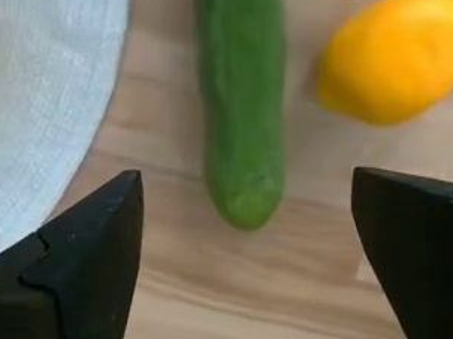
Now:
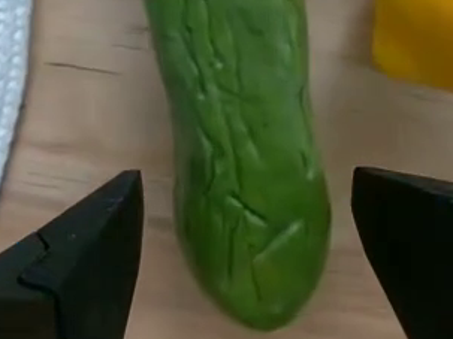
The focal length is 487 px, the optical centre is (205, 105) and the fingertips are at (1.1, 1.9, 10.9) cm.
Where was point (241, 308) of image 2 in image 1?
[237, 216]
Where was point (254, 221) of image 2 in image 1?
[249, 174]
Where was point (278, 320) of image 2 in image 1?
[255, 224]
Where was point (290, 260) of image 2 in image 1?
[263, 195]
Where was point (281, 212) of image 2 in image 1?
[261, 171]
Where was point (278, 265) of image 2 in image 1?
[257, 196]
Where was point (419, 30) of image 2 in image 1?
[339, 90]
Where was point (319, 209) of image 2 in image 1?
[279, 172]
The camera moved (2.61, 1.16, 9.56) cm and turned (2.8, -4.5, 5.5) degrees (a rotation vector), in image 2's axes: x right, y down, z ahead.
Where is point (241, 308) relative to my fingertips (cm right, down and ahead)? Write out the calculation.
In image 1: (237, 216)
Lens distortion: small
Without the rotation = (237, 216) rotated by (-2.8, 4.5, -5.5) degrees = (288, 237)
Disparity in y = 237 - 308 = -71 px
Pixels from centre = 237 - 105 = 132 px
Depth = (focal length * move down - pixels from centre * move ahead) / disparity = (487 * 1.16 - 132 * 9.56) / (-71) = (564.92 - 1261.92) / (-71) = -697 / (-71) = 9.8 cm
Right of the camera = (x - centre x) * depth / focal length = (241 - 205) * 9.8 / 487 = 0.7 cm
Down from the camera = (y - centre y) * depth / focal length = (308 - 105) * 9.8 / 487 = 4.1 cm
From the fingertips = (right, down, depth) - fingertips = (0.7, 4.1, 9.8) - (1.1, 1.9, 10.9) = (-0.4, 2.2, -1.1) cm
Would closing now pinch that exact spot? maybe
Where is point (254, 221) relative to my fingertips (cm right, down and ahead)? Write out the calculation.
In image 1: (249, 174)
Lens distortion: small
Without the rotation = (249, 174) rotated by (-2.8, 4.5, -5.5) degrees = (296, 193)
Disparity in x = 296 - 254 = 42 px
Pixels from centre = 296 - 205 = 91 px
Depth = (focal length * move right - pixels from centre * move ahead) / disparity = (487 * 2.61 - 91 * 9.56) / 42 = (1271.07 - 869.96) / 42 = 401.11 / 42 = 9.6 cm
Right of the camera = (x - centre x) * depth / focal length = (254 - 205) * 9.6 / 487 = 1.0 cm
Down from the camera = (y - centre y) * depth / focal length = (221 - 105) * 9.6 / 487 = 2.3 cm
From the fingertips = (right, down, depth) - fingertips = (1.0, 2.3, 9.6) - (1.1, 1.9, 10.9) = (-0.1, 0.4, -1.3) cm
Would closing now pinch that exact spot? yes
